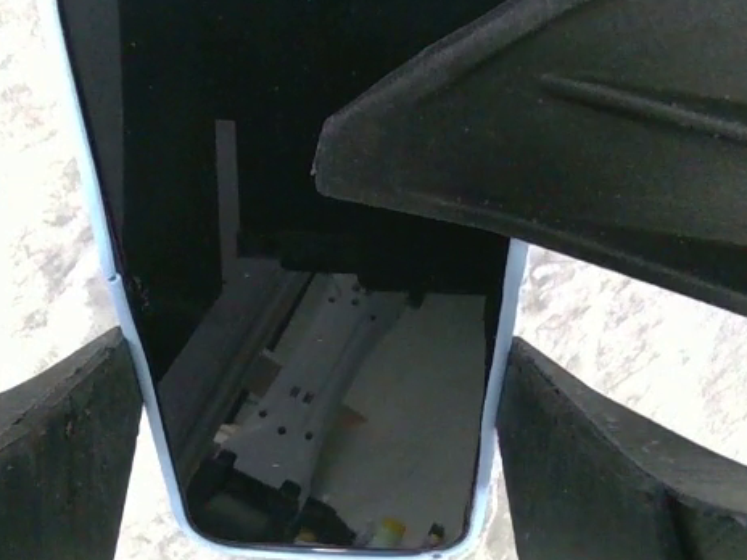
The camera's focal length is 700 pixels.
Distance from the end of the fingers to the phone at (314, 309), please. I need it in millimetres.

Approximately 21 millimeters.

